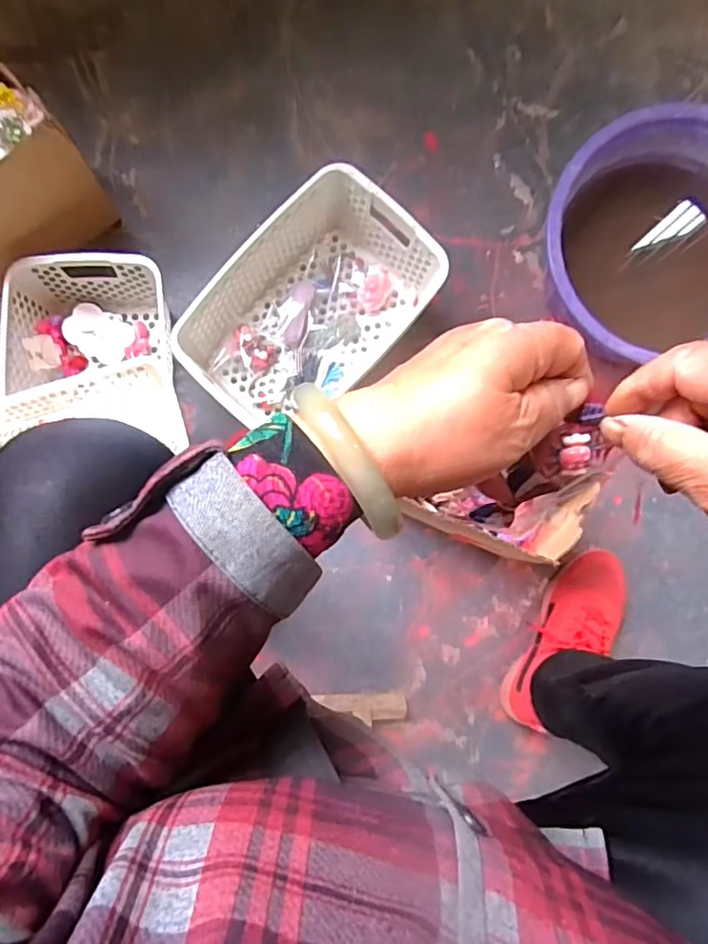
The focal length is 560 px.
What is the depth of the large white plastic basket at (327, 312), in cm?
69.4
